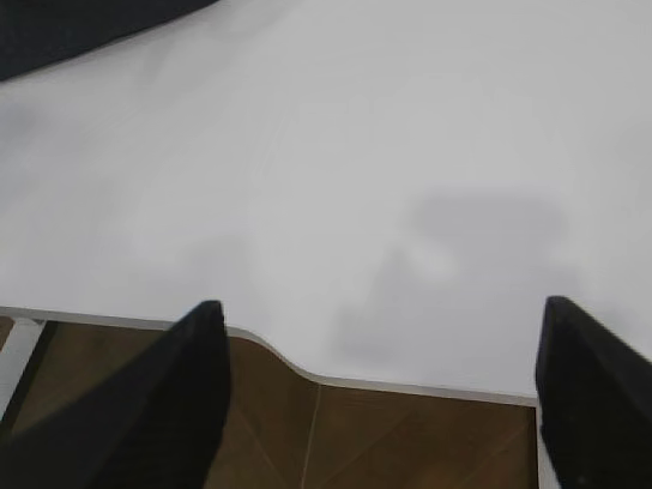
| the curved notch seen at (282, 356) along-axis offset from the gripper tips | 7.5 inches |
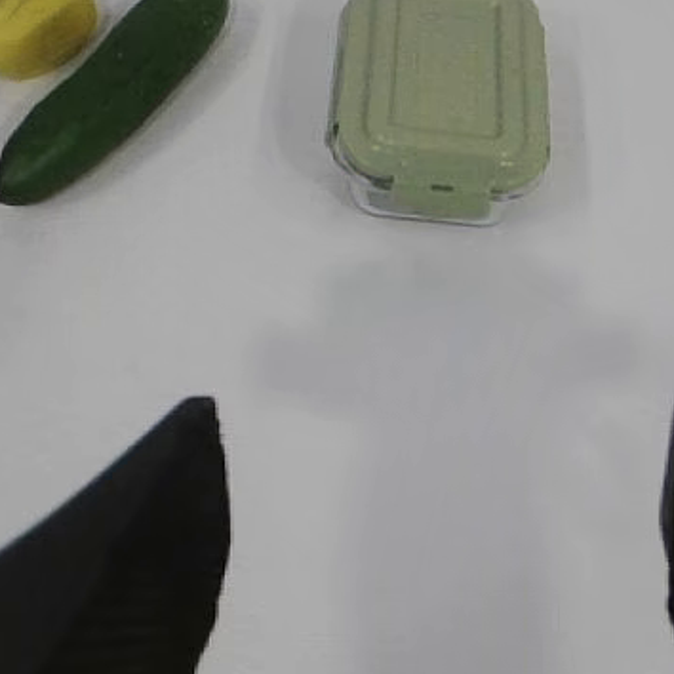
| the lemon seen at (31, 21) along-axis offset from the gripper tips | 15.2 inches |
